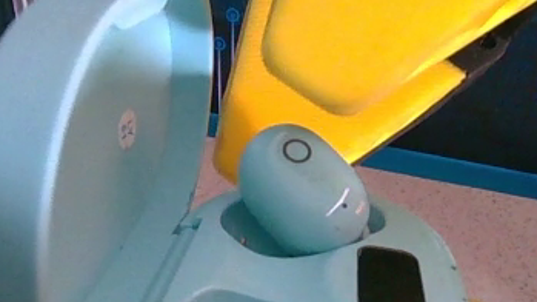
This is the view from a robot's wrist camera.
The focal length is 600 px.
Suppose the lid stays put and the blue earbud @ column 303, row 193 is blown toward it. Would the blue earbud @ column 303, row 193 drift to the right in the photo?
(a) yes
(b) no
b

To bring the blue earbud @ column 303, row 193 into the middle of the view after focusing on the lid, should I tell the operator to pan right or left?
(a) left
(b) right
b

